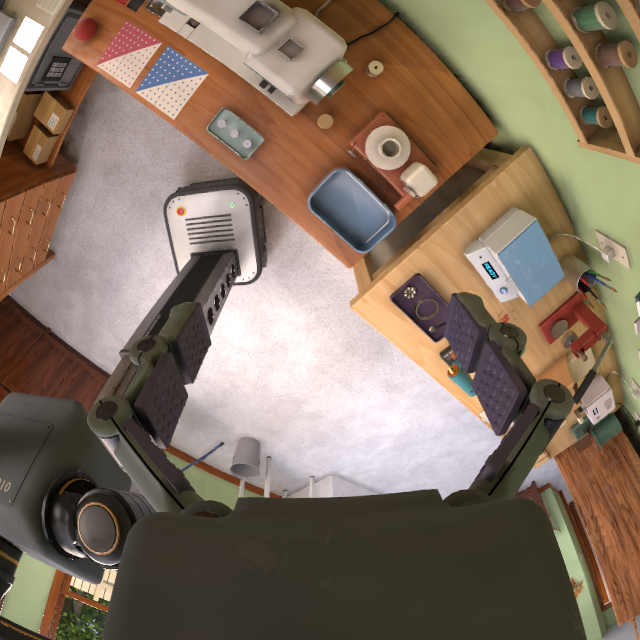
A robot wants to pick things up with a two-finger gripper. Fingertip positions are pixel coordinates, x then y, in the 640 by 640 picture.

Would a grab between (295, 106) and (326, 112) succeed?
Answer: No

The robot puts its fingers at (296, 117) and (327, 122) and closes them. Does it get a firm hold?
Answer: No

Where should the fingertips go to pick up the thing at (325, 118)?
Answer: [[319, 112], [332, 130]]

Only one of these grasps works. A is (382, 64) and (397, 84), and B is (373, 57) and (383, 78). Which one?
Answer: B

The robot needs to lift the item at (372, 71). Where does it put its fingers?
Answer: [[364, 62], [382, 77]]

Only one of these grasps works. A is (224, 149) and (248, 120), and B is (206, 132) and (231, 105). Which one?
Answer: A

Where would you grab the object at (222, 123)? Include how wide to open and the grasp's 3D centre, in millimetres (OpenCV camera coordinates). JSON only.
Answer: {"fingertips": [[223, 147], [247, 120]], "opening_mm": 87, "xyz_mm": [-196, -432, 663]}

